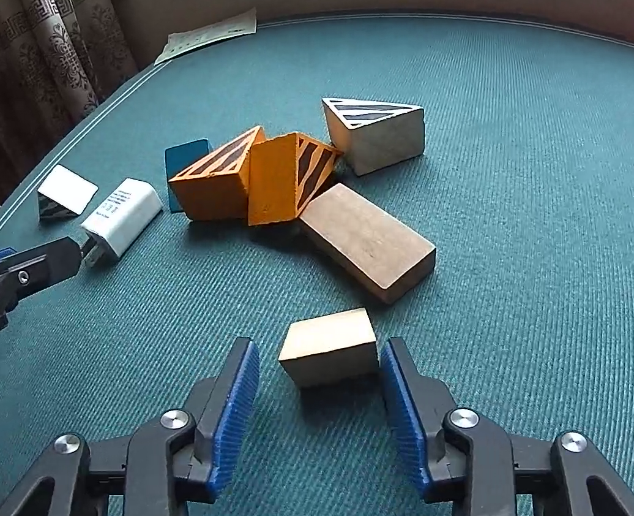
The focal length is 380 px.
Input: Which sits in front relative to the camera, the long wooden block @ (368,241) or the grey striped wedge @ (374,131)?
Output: long wooden block
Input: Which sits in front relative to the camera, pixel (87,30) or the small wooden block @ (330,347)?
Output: small wooden block @ (330,347)
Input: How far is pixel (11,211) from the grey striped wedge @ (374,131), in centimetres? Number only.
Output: 34.4
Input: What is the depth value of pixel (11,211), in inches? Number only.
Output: 11.0
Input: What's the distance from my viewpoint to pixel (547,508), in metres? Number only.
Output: 0.057
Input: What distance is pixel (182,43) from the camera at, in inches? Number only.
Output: 17.6
